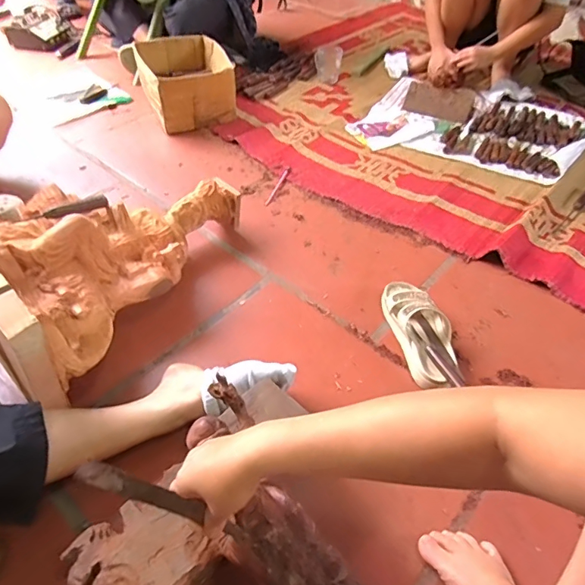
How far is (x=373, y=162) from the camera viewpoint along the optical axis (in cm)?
124.1

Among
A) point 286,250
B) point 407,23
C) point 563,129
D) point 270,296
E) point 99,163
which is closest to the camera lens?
point 270,296

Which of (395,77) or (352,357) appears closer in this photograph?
(352,357)

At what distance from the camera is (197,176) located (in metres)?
1.149

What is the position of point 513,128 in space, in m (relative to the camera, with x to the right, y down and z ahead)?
(0.663, -0.492, 1.356)

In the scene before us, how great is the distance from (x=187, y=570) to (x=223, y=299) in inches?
19.53

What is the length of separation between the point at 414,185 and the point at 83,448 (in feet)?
3.141

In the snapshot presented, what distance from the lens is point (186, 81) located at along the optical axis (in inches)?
47.97

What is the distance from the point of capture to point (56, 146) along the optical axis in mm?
1252

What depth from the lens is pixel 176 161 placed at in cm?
122.8

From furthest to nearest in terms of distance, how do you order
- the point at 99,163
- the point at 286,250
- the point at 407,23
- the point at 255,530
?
the point at 407,23 > the point at 99,163 > the point at 286,250 > the point at 255,530

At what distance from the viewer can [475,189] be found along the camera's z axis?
1.153 metres

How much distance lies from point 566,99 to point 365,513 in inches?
59.88

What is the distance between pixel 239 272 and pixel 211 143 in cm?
51.2

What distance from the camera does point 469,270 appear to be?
37.44 inches

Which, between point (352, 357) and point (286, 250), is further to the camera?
point (286, 250)

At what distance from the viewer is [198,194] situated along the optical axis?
928 millimetres

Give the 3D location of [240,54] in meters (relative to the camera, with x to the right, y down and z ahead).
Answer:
(-0.186, -0.853, 1.624)

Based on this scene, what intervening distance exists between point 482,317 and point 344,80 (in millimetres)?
1067

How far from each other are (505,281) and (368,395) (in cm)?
40.7

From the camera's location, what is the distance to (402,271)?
0.949 metres

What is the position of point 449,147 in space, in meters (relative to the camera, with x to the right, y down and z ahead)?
(0.442, -0.408, 1.271)

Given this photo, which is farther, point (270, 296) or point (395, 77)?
point (395, 77)
